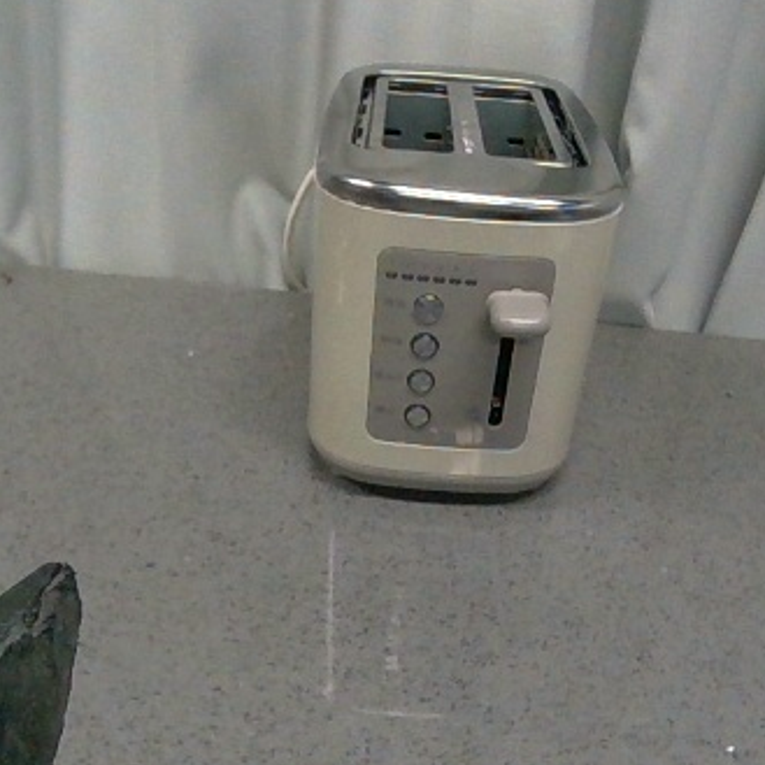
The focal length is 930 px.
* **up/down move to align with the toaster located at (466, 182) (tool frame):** Down 5cm
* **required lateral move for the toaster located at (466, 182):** Right
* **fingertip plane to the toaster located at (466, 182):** 35cm
